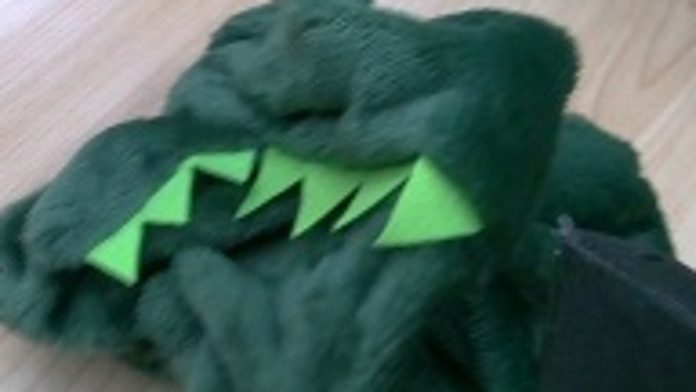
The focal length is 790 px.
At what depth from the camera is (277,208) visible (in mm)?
168

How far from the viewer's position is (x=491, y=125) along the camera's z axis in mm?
134

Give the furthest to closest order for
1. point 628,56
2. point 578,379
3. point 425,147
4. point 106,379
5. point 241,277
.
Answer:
point 628,56 → point 106,379 → point 241,277 → point 425,147 → point 578,379

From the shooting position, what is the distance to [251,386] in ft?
0.477

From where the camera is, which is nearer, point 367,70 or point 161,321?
point 367,70

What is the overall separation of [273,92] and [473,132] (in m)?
0.051

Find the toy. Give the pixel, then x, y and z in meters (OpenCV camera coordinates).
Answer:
(342, 324), at (-0.001, 0.022, 0.135)

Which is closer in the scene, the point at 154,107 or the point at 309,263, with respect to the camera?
the point at 309,263

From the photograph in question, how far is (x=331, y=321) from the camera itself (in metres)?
0.136

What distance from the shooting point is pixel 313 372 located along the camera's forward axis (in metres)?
0.136

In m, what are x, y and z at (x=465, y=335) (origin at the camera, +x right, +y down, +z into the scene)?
(0.027, 0.034, 0.199)

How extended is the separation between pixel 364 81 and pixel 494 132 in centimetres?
2.3

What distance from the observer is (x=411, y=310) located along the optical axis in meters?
0.131

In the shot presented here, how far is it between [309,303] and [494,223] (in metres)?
0.034

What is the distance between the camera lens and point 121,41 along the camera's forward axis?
29.0 cm

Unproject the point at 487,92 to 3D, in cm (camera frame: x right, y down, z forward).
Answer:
(2.1, -1.6, 13.5)

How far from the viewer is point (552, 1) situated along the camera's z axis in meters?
0.331

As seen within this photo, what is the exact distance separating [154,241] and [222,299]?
0.082 feet
